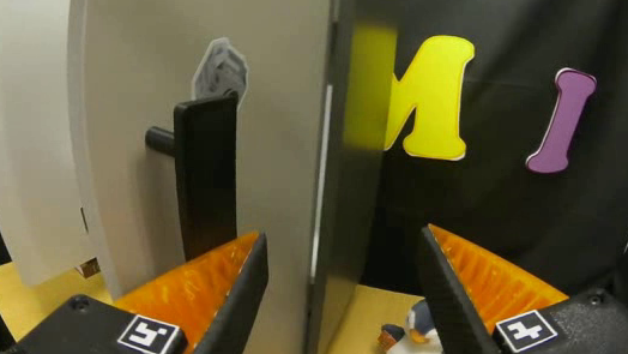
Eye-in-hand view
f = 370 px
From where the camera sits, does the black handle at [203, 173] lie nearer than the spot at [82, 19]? No
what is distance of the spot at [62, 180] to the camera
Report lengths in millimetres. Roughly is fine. 522 millimeters
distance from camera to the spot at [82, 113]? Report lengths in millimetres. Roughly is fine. 102 millimeters
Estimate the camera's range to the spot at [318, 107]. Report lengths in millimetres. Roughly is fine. 327 millimeters
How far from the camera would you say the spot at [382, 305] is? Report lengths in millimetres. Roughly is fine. 719 millimeters
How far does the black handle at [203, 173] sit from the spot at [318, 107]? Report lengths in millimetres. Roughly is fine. 213 millimeters
